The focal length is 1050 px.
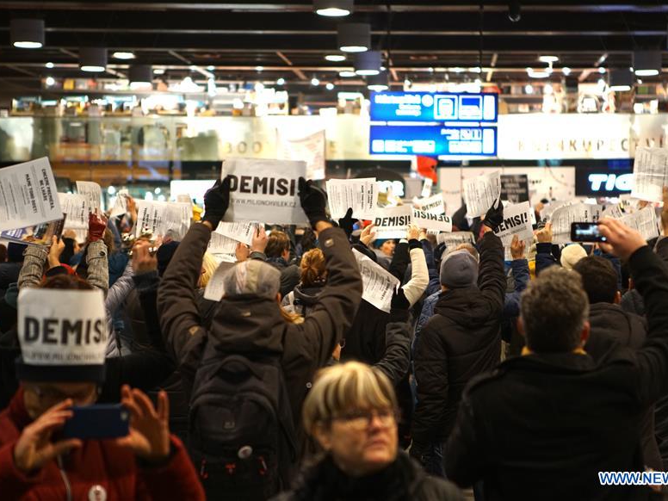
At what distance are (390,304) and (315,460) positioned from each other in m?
2.92

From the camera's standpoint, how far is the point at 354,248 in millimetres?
5952

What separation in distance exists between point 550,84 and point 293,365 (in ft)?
60.3

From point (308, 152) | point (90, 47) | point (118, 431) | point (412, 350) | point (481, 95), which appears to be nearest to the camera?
point (118, 431)

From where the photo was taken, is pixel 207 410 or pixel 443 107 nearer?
pixel 207 410

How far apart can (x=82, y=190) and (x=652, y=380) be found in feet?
21.9

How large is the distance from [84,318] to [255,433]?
1005 mm

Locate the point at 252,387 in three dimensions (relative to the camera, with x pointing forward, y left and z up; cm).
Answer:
(354, 27, -46)

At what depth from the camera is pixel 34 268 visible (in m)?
5.05

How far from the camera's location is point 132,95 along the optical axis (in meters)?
21.2

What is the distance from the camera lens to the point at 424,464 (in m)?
5.83

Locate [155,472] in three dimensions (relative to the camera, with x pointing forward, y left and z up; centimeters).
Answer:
(254, 43, -53)

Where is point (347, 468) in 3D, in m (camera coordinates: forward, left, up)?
(2.46, -0.03, -0.51)

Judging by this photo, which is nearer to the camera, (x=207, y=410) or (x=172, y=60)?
(x=207, y=410)

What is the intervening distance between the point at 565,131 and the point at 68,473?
62.4 feet

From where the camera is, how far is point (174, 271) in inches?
158

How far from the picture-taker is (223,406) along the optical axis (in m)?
3.54

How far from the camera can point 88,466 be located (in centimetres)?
259

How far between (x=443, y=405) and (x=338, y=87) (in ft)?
55.9

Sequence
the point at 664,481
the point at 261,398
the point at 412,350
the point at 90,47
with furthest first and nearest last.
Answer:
the point at 90,47 > the point at 412,350 > the point at 664,481 > the point at 261,398

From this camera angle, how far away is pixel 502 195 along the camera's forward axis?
1501 cm

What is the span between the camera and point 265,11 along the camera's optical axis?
60.1 ft
